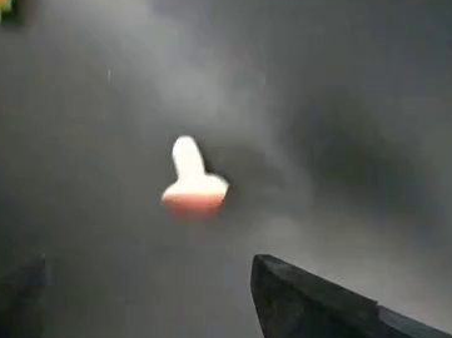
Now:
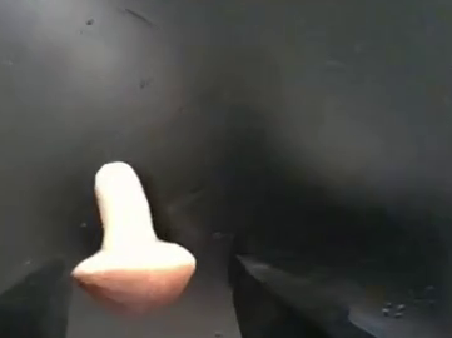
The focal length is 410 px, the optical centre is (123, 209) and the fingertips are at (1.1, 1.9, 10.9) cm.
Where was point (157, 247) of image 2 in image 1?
[205, 181]
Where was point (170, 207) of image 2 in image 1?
[219, 160]
